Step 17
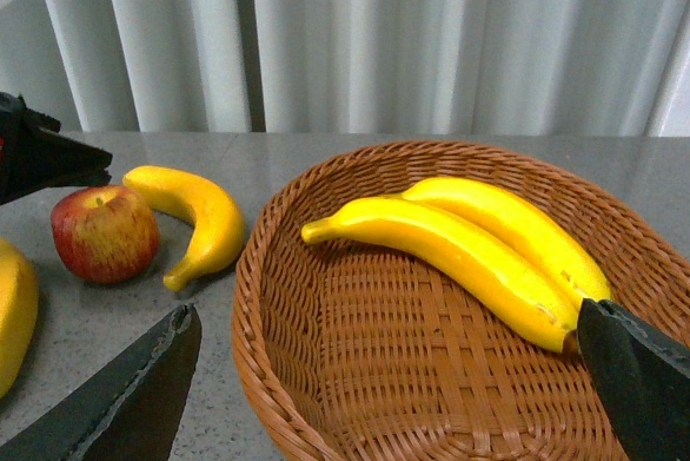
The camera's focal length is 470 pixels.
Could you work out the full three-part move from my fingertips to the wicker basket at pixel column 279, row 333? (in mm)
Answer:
left 40, then down 120, then forward 114
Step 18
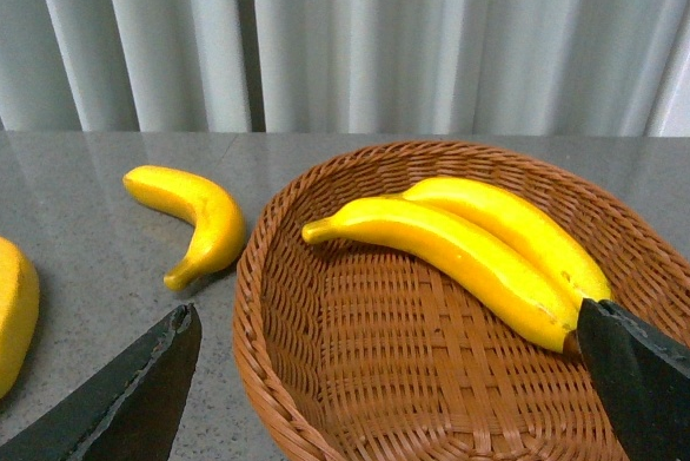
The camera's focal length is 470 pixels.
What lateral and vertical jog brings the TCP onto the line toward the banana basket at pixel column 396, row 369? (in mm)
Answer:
right 26, then down 152
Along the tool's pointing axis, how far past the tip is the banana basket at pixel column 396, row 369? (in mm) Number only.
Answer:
117
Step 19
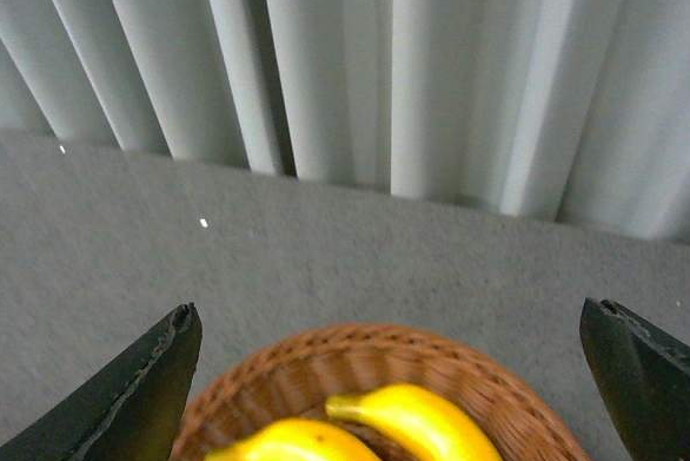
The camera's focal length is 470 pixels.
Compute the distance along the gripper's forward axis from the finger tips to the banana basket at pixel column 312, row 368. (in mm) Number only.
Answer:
139
